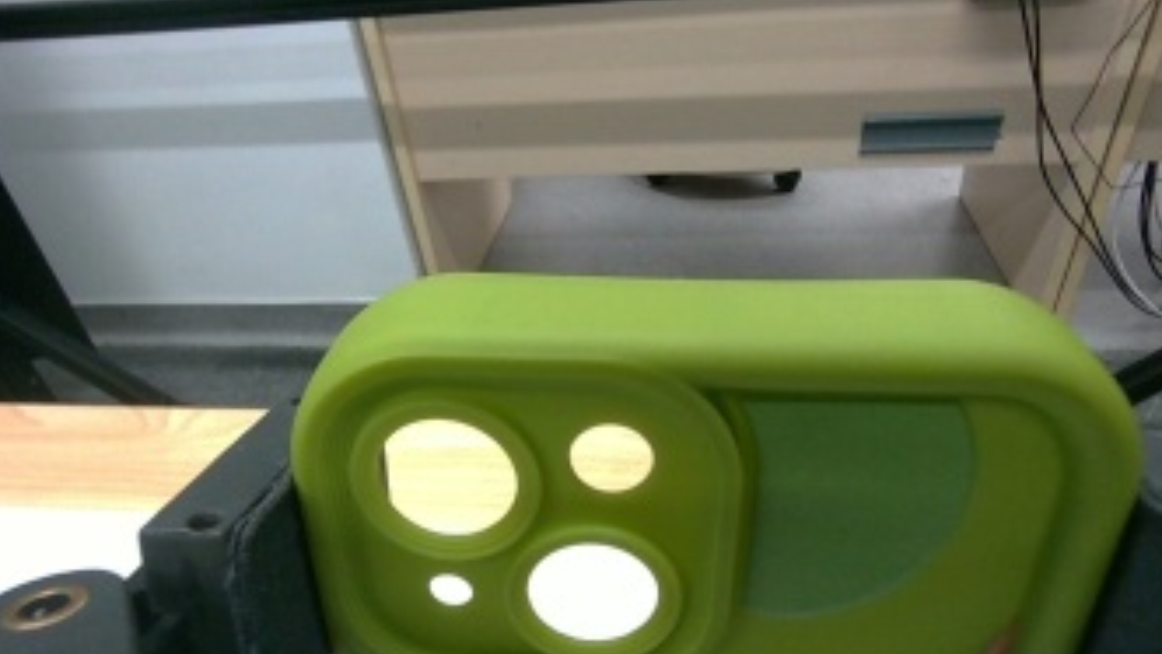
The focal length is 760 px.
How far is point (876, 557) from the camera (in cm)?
7.8
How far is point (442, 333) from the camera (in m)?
0.070
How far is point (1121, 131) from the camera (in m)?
1.159
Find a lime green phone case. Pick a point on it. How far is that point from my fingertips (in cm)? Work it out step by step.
Where the fingertips would meet: at (666, 427), depth ≈ 11.2 cm
Lime green phone case: at (715, 512), depth ≈ 7.5 cm
Ahead = object depth - fingertip depth = 7.5 - 11.2 = -3.7 cm
Right of the fingertips ≈ 0.2 cm
Down from the fingertips ≈ 0.6 cm
Straight-line distance = √(ahead² + right² + down²) = √((-3.7)² + 0.2² + 0.6²) = 3.8 cm
